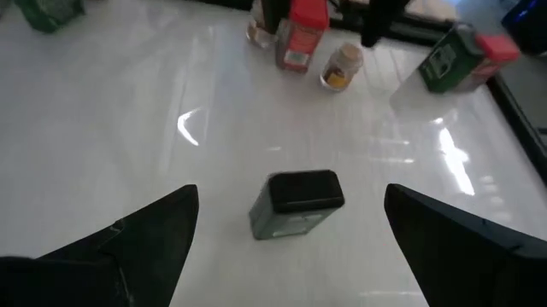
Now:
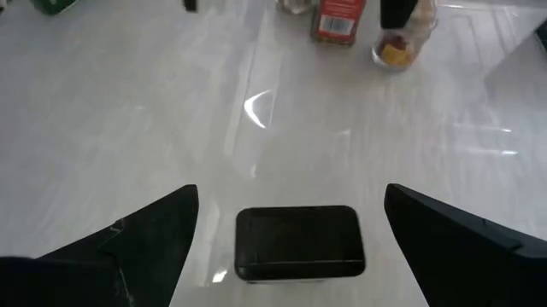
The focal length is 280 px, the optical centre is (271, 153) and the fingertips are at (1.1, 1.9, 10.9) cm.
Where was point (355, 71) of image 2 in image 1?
[307, 92]
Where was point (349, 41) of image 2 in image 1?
[304, 70]
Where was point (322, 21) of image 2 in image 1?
[287, 55]
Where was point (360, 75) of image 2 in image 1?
[310, 96]
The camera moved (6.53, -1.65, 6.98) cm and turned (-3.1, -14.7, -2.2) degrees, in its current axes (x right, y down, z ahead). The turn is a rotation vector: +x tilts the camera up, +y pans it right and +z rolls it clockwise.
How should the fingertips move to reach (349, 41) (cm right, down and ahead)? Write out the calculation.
In image 1: (304, 70)
Lens distortion: small
With the camera's turn undone = (304, 70) rotated by (3.1, 14.7, 2.2) degrees = (386, 50)
Shift in x = 386 - 349 = 37 px
Pixels from centre = 386 - 271 = 115 px
Depth = (focal length * move right - pixels from centre * move ahead) / shift = (280 * 6.53 - 115 * 6.98) / 37 = (1828.4 - 802.7) / 37 = 1025.7 / 37 = 27.7 cm
Right of the camera ≈ 7.9 cm
Down from the camera ≈ -11.2 cm
From the fingertips = (right, down, depth) - fingertips = (7.9, -11.2, 27.7) - (1.1, 1.9, 10.9) = (6.8, -13.1, 16.8) cm
Between the fingers? no
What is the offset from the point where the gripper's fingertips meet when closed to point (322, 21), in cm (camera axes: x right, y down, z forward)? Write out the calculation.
In image 1: (287, 55)
Lens distortion: small
With the camera's turn undone = (287, 55) rotated by (3.1, 14.7, 2.2) degrees = (367, 34)
Shift in x = 367 - 322 = 45 px
Pixels from centre = 367 - 271 = 96 px
Depth = (focal length * move right - pixels from centre * move ahead) / shift = (280 * 6.53 - 96 * 6.98) / 45 = (1828.4 - 670.08) / 45 = 1158.32 / 45 = 25.7 cm
Right of the camera = (x - centre x) * depth / focal length = (322 - 271) * 25.7 / 280 = 4.7 cm
Down from the camera = (y - centre y) * depth / focal length = (21 - 153) * 25.7 / 280 = -12.1 cm
From the fingertips = (right, down, depth) - fingertips = (4.7, -12.1, 25.7) - (1.1, 1.9, 10.9) = (3.6, -14.0, 14.8) cm
Between the fingers? no
